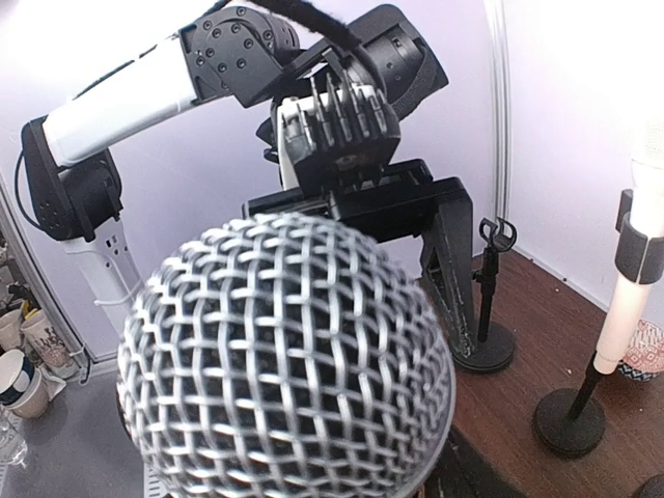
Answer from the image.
How far back from the lens is the point at (113, 47)? Report lengths in centimetres.
Answer:
42.6
Figure out whether the point at (60, 175) or the point at (84, 367) is nearer the camera.
Answer:
point at (60, 175)
What's the front-to-back distance from the point at (413, 173) to the point at (75, 209), relative to the camera? Report lengths in centimetres.
Answer:
10.2
Estimate the real-world distance between the point at (60, 175) and the point at (75, 209). Report lengths in centimetres.
Answer:
3.9
Distance of the point at (216, 33) from the lens? Report lengths in centimetres.
Answer:
18.5
Let me know whether the point at (497, 140) is farther from the camera than 40 cm. Answer yes or no.
Answer:
Yes.
Distance, the point at (216, 33) to the point at (497, 140)? Report lengths in centimetres.
Answer:
70.4
